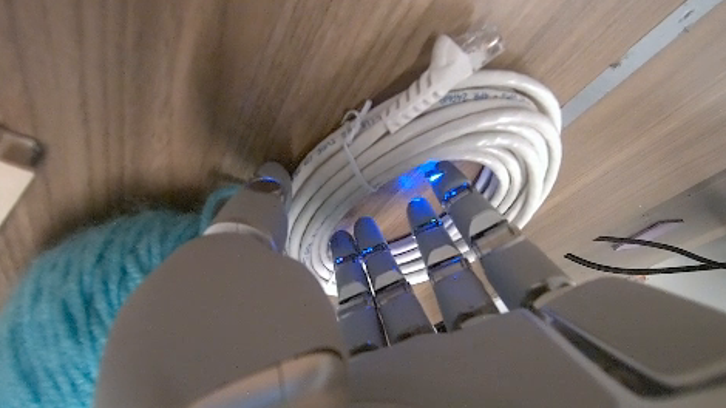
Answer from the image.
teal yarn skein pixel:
(33,357)
